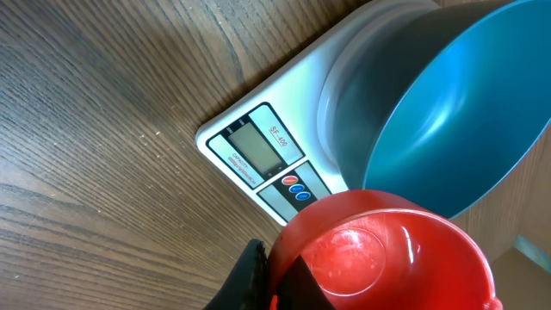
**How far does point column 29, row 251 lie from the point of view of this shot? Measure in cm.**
It's about 21.0 cm away.

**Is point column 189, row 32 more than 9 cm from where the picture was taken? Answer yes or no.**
yes

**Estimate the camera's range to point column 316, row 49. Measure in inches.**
7.6 in, roughly.

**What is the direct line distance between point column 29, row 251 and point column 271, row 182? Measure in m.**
approx 0.193 m

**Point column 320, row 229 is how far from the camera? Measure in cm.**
Roughly 7.7 cm.

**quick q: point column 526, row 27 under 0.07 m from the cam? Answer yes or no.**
no

